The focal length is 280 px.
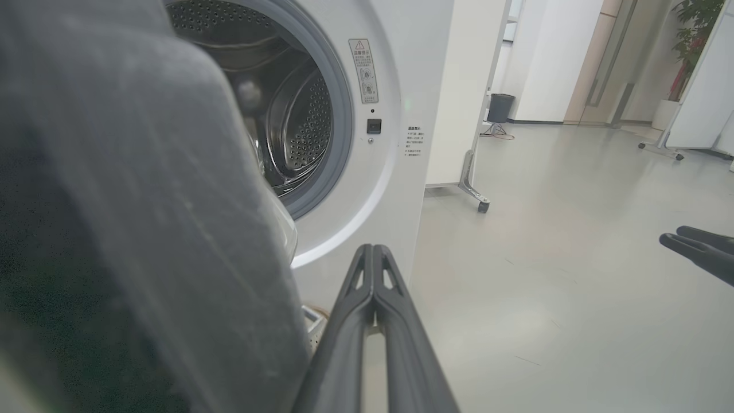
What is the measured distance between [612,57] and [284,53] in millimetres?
3946

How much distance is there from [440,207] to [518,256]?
1.305 ft

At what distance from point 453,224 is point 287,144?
737mm

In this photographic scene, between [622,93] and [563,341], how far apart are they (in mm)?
3962

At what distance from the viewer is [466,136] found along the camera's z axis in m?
1.246

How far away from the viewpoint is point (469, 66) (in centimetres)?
108.3

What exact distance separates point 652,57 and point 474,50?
12.218 ft

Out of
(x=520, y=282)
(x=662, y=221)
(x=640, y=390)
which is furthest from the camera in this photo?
(x=662, y=221)

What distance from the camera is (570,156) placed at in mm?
2220

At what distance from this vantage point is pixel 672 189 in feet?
5.738

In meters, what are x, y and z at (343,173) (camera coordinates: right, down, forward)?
(-0.037, -0.077, 0.462)

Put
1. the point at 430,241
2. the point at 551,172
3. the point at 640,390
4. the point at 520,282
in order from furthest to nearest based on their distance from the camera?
1. the point at 551,172
2. the point at 430,241
3. the point at 520,282
4. the point at 640,390

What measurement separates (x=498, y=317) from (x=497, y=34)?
1016mm

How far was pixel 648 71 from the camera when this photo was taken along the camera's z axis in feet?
10.250

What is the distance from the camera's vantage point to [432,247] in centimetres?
100.8

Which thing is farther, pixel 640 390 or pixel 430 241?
pixel 430 241

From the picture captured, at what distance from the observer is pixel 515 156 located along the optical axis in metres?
2.115

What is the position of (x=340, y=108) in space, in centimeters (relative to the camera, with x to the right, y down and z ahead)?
(-3.7, -16.1, 40.3)

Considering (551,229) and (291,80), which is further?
(551,229)

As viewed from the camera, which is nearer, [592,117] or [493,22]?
[493,22]

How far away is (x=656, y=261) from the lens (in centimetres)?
101.8

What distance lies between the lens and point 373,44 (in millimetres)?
372

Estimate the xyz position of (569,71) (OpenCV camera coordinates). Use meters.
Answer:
(2.152, -1.587, 2.902)
